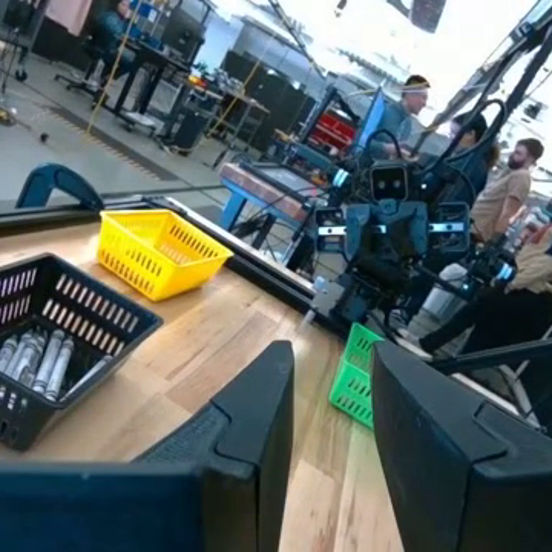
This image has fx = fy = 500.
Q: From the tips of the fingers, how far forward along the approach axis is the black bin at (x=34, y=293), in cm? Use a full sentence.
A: In the gripper's forward direction, the gap from the tips to the black bin at (x=34, y=293) measures 27.3 centimeters.
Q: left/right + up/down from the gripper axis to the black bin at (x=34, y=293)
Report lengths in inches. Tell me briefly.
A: Move 8.6 inches left and 3.6 inches down.
